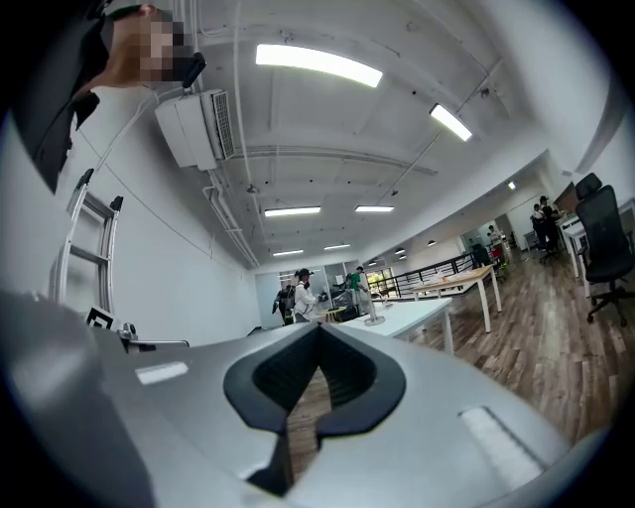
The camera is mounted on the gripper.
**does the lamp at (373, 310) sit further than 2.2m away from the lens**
no

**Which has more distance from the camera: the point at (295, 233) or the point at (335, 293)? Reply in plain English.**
I'd go with the point at (295, 233).

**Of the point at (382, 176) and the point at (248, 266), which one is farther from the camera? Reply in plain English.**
The point at (248, 266) is farther.

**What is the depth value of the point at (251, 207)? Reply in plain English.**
It's roughly 3.9m from the lens.

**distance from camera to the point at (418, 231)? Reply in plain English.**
Roughly 4.4m from the viewpoint.

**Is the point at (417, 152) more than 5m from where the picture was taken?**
no

